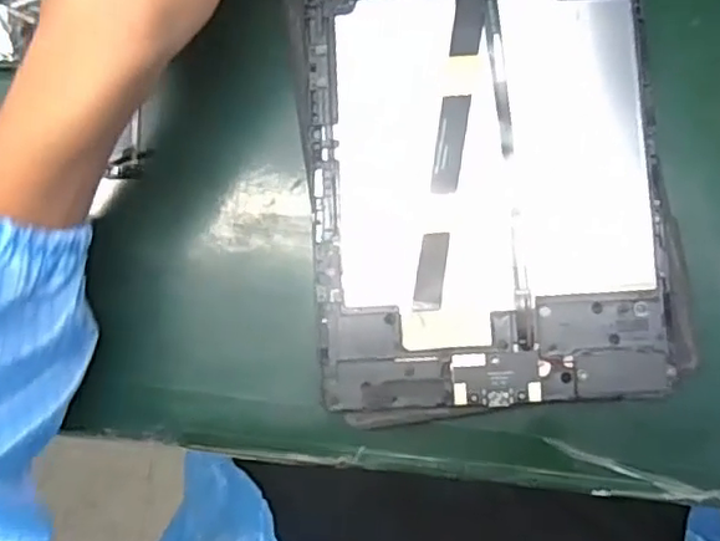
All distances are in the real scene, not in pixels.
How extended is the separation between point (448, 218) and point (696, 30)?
0.147m

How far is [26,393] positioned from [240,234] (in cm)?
10.7

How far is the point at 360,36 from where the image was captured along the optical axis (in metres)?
0.323

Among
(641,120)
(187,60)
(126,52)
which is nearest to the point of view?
(126,52)

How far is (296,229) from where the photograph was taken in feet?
1.104

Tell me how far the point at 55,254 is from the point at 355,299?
11.8 centimetres

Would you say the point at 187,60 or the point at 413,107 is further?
the point at 187,60

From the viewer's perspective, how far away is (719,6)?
31.9 centimetres

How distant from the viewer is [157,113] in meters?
0.356

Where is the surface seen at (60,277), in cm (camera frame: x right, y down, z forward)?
(-11.4, 0.2, 29.0)

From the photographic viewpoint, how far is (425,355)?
0.311 m

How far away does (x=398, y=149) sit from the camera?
31.7 cm

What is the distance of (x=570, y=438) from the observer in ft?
1.057

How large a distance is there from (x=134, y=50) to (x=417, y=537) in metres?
0.293

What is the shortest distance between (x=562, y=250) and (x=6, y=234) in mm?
212

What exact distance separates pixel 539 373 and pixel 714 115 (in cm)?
14.4

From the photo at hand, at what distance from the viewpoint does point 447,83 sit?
1.036ft

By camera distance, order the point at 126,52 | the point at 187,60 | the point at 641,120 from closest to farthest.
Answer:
the point at 126,52 → the point at 641,120 → the point at 187,60

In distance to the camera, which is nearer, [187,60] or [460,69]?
[460,69]

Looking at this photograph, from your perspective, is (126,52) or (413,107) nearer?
(126,52)

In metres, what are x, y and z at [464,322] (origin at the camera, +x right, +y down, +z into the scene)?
(0.045, 0.022, 0.309)

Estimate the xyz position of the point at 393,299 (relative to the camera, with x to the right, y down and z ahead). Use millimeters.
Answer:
(15, 12, 315)

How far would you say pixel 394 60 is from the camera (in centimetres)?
32.1
